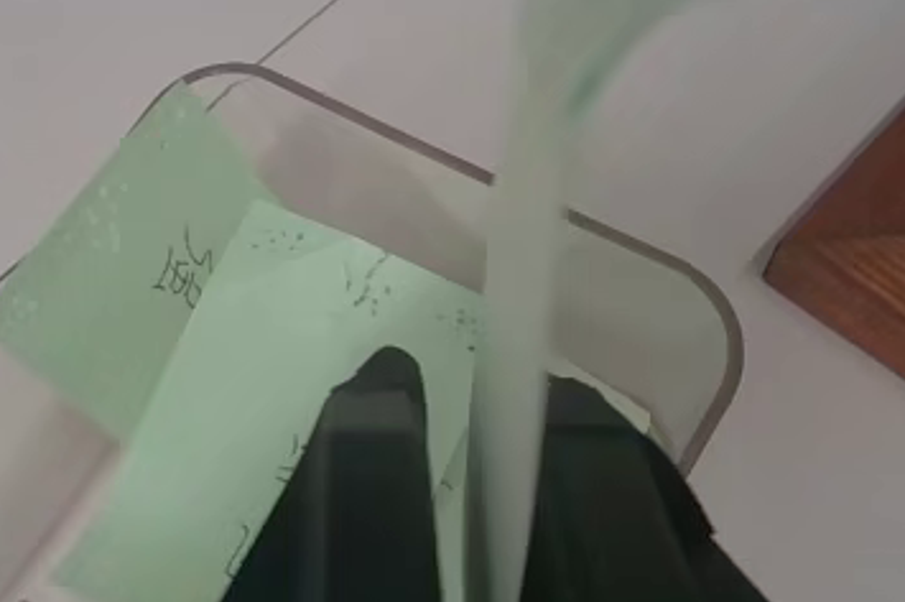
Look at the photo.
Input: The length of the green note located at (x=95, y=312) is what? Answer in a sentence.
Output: My estimate is 5.1 cm.
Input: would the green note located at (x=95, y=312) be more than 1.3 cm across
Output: Yes.
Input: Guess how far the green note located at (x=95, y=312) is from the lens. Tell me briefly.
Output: Roughly 16.9 cm from the viewpoint.
